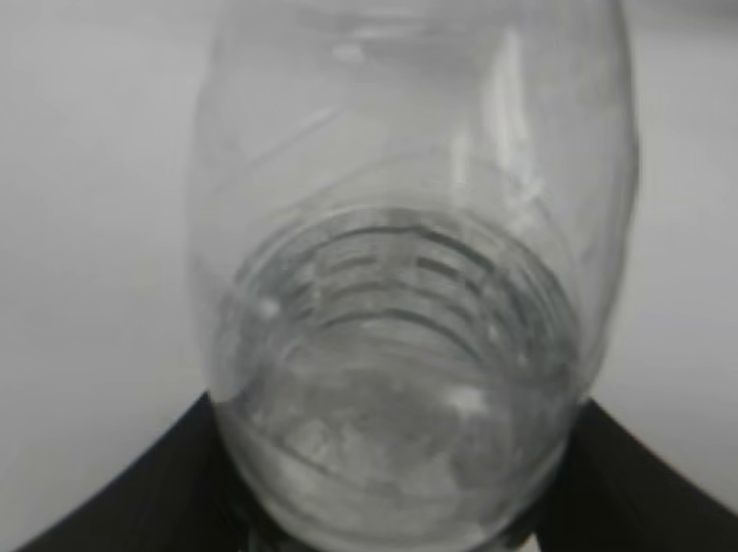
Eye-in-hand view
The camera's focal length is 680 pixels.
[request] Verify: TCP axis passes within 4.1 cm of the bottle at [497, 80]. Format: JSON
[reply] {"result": false}
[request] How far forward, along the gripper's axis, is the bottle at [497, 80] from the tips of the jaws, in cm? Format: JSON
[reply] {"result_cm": 20.7}
